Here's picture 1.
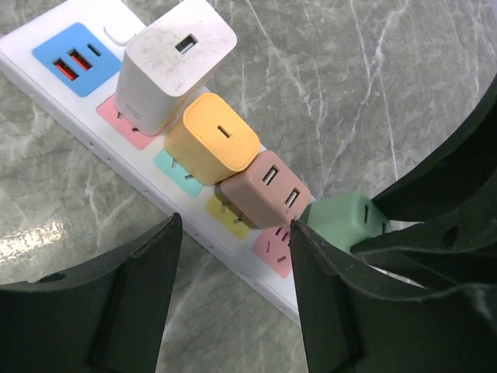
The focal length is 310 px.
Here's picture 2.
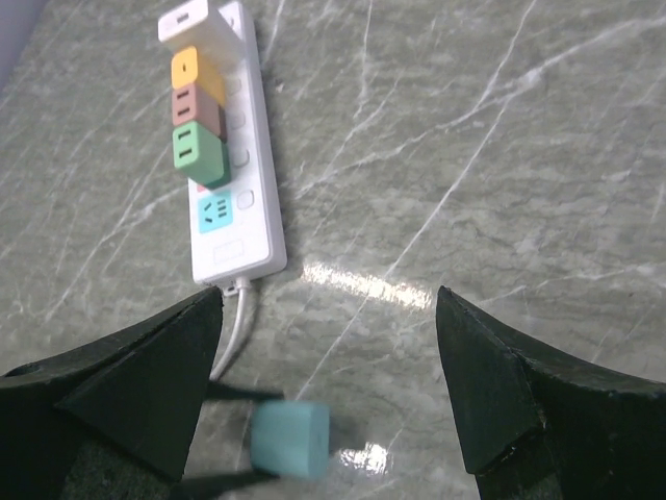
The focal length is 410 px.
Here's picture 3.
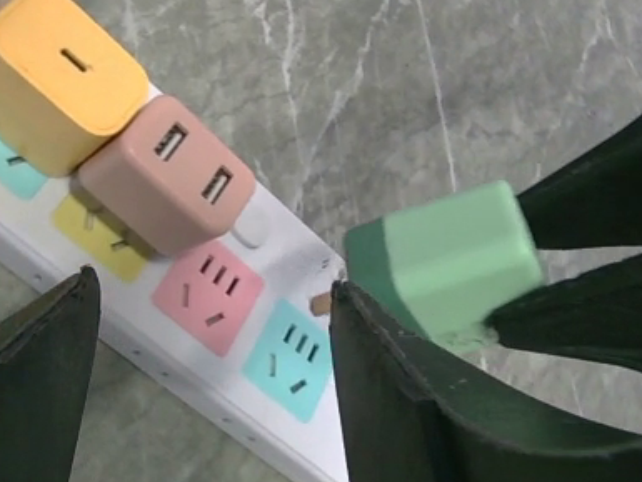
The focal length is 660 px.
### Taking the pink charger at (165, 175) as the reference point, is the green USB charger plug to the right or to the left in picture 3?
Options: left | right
right

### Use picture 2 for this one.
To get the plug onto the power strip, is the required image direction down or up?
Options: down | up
down

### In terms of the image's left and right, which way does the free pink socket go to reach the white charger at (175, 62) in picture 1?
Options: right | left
left

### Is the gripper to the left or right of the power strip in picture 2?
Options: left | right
right

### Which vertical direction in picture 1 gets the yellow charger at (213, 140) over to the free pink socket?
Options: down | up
down

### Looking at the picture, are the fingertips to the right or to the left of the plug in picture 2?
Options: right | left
right

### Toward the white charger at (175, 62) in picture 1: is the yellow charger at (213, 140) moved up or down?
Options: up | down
up

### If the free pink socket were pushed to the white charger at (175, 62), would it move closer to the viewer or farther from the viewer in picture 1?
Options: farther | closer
closer

